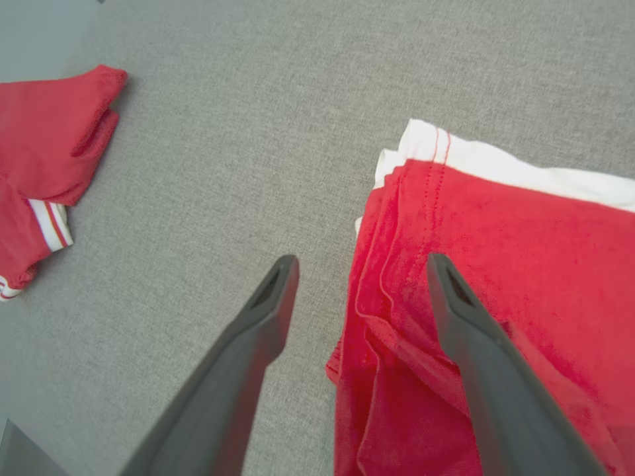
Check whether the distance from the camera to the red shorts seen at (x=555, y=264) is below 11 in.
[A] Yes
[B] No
[A]
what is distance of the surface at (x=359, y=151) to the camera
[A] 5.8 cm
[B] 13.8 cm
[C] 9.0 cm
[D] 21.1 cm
[D]
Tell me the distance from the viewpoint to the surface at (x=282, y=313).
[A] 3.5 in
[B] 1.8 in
[A]
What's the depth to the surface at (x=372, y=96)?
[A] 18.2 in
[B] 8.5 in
[B]
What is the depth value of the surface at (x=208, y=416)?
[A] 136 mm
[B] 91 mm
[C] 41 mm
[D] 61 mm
[D]
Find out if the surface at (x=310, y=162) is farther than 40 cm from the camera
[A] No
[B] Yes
[A]
